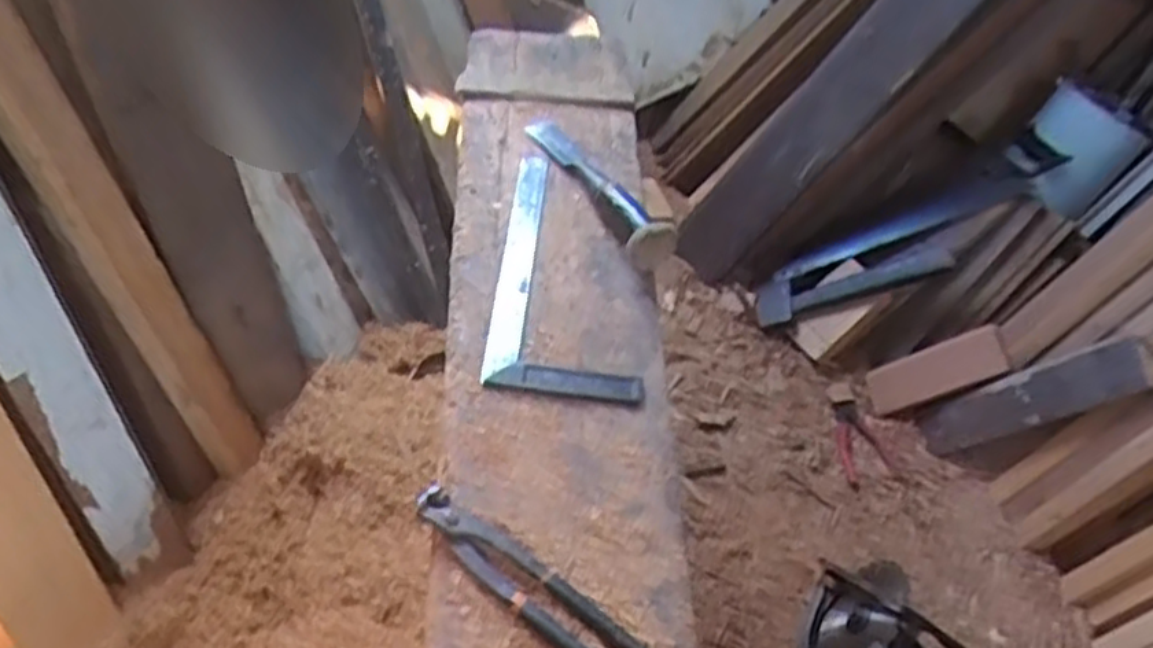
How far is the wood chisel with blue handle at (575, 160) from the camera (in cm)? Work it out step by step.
Endpoints: (539, 120), (659, 265)
Physical span ≈ 18.2 cm
Apparent span = √((659 - 539)² + (265 - 120)²) = 188 px
Focal length ≈ 950 px
Distance = focal length · physical span / apparent span = 950 · 18.2 / 188 = 92.0 cm
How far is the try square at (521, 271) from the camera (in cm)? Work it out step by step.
Endpoints: (541, 156), (541, 393)
Physical span ≈ 21.3 cm
Apparent span = 393 - 156 = 237 px
Distance = focal length · physical span / apparent span = 950 · 21.3 / 237 = 85.4 cm
